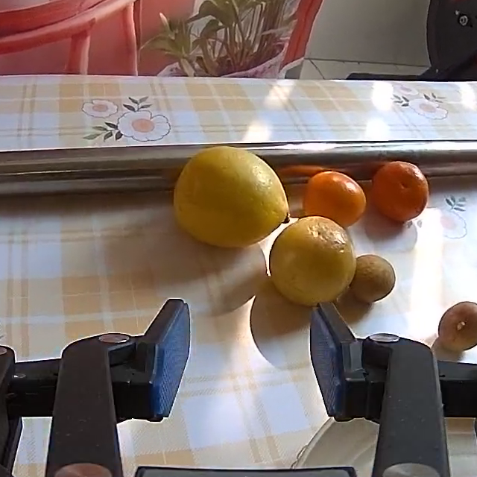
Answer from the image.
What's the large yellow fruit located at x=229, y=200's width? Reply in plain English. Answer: A grasp on the large yellow fruit located at x=229, y=200 requires a jaw opening of about 5.8 centimeters.
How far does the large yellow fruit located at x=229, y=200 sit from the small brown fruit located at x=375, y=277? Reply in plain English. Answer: The small brown fruit located at x=375, y=277 and the large yellow fruit located at x=229, y=200 sit about 8.9 centimeters from each other.
